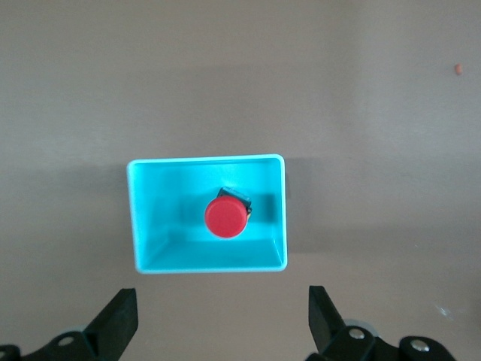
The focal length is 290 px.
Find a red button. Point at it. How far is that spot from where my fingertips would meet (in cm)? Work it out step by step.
Where the fingertips would meet: pixel (224, 293), depth ≈ 16.4 cm
Red button: pixel (225, 217), depth ≈ 26.7 cm
Forward = object depth − fingertip depth = 26.7 − 16.4 = 10.3 cm
Right of the fingertips ≈ -0.6 cm
Down from the fingertips ≈ -3.1 cm
Total distance = √(forward² + right² + down²) = √(10.3² + (-0.6)² + (-3.1)²) = 10.8 cm
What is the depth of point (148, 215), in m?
0.300
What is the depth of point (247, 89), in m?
0.324
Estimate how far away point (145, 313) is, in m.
0.366
